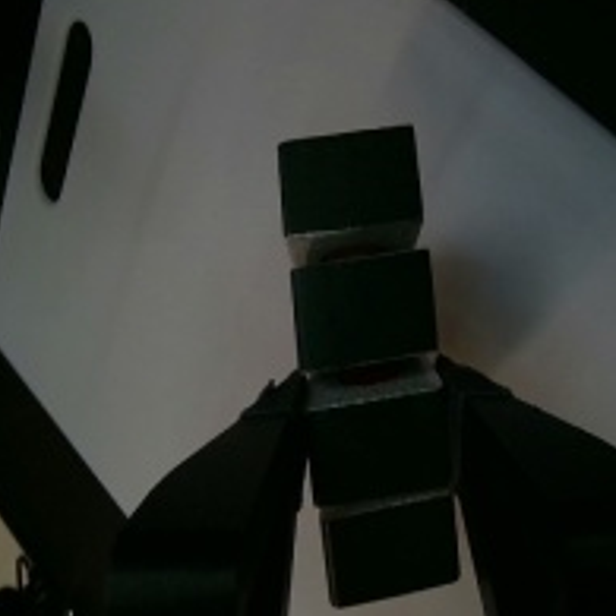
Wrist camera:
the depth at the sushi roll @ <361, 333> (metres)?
Looks like 0.121 m.
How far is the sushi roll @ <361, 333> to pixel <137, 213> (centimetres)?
About 20.3 cm apart.
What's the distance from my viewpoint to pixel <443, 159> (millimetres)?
I'd estimate 199 mm.
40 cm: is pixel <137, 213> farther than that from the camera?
No
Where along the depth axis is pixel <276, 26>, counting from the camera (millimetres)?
That's 230 mm.
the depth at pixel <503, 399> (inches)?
Its depth is about 4.2 in.
